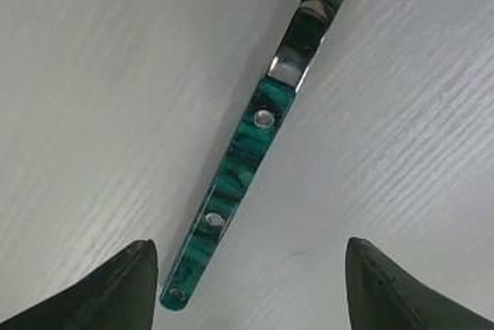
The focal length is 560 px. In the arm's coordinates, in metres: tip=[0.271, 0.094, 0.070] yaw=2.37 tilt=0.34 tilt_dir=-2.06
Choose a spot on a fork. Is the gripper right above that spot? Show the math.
Fork: at (281, 112)
Going straight down, the gripper lands at: (263, 169)
Gap right in the picture ≈ 0.005 m
Gap up in the picture ≈ 0.022 m
Picture right, in the arm's axes = (cos(yaw), sin(yaw)) = (cos(2.37), sin(2.37)) = (-0.717, 0.697)
Picture up, in the arm's axes = (-sin(yaw), cos(yaw)) = (-0.697, -0.717)
Move = gap right × picture right + gap up × picture up = 0.005 × (-0.717, 0.697) + 0.022 × (-0.697, -0.717) = (-0.019, -0.012) m
Target = tip + move = (0.271, 0.094) + (-0.019, -0.012) = (0.252, 0.082) m
Length of the move = √((-0.019)² + (-0.012)²) = 0.022 m
Lined up (within 0.02 m)? 0.022 ≥ 0.02, so no
